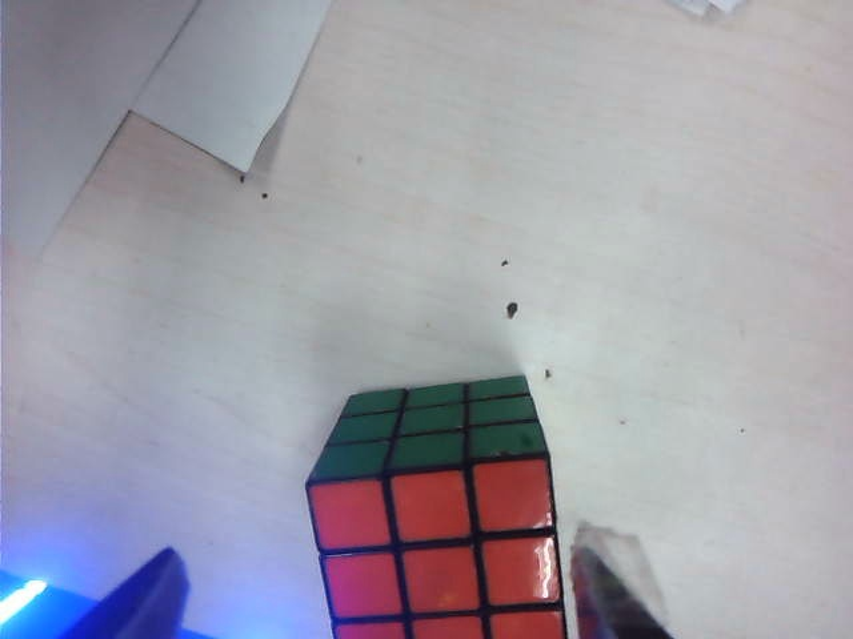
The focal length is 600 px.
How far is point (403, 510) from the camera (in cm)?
14.2
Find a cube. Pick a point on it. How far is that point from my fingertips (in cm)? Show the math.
Where the fingertips would meet: at (377, 553), depth ≈ 9.6 cm
Cube: at (431, 486), depth ≈ 14.0 cm
Forward = object depth - fingertip depth = 14.0 - 9.6 = 4.4 cm
Right of the fingertips ≈ 0.8 cm
Down from the fingertips ≈ 0.2 cm
Straight-line distance = sqrt(forward^2 + right^2 + down^2) = sqrt(4.4^2 + 0.8^2 + 0.2^2) = 4.5 cm
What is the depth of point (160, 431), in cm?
20.8
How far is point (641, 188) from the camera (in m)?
0.177
